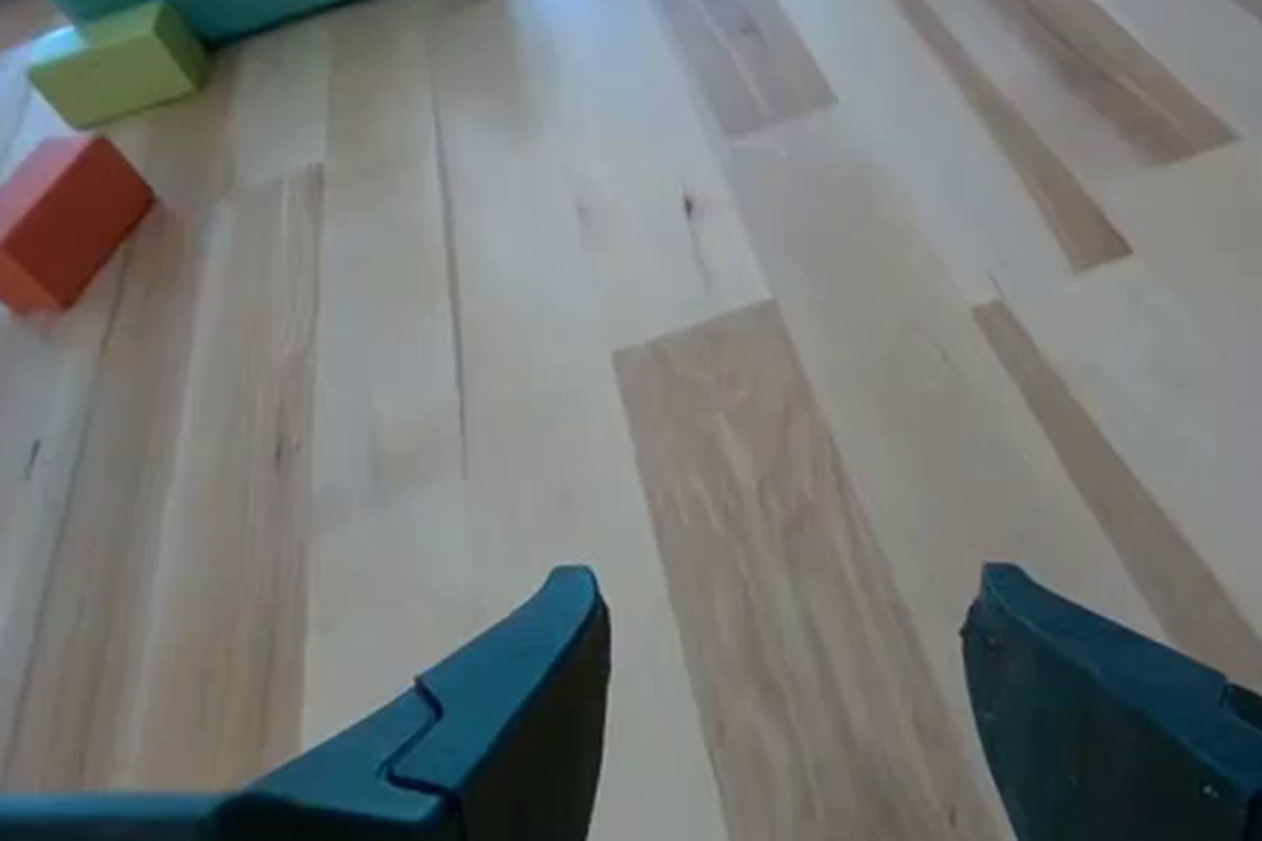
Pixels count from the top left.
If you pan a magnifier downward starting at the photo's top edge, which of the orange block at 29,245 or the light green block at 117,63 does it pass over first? The light green block
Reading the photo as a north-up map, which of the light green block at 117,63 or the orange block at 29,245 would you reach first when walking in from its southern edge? The orange block
